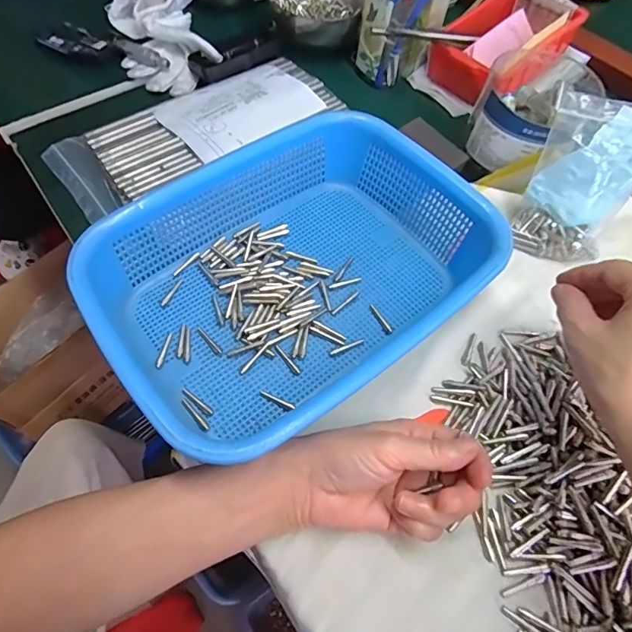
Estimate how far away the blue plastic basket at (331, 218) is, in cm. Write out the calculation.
Edges: (126, 392), (464, 178)
Physical span ≈ 30.9 cm
Apparent span = √((464 − 126)² + (392 − 178)²) = 400 px
Focal length ≈ 460 px
Distance from the camera = focal length × physical span / apparent span = 460 × 30.9 / 400 = 35.5 cm
